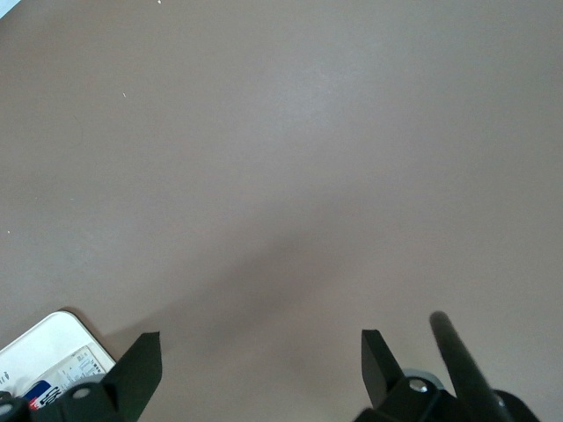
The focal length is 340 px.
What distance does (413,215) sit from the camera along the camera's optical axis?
23.10 inches

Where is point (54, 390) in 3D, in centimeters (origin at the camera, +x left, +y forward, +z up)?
(36.3, 53.5, -28.3)

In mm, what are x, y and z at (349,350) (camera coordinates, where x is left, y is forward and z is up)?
(-123, 633, -258)

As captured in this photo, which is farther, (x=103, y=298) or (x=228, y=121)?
(x=103, y=298)

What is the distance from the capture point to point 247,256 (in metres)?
0.605

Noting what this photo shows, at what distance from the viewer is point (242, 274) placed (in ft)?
2.003

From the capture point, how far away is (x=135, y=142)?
1.885ft

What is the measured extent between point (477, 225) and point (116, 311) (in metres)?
0.667

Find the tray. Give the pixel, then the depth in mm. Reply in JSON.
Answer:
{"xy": [53, 339], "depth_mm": 631}

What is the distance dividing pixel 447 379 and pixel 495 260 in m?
0.245

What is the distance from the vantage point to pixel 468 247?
59.5cm

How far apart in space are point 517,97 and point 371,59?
9.72 inches

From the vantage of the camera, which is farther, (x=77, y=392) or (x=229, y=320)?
(x=229, y=320)

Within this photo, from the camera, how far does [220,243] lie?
60.2 cm

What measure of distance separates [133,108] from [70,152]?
5.32 inches

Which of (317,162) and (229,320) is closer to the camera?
(317,162)

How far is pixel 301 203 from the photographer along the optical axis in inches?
23.10

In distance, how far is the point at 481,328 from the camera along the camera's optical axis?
621 millimetres
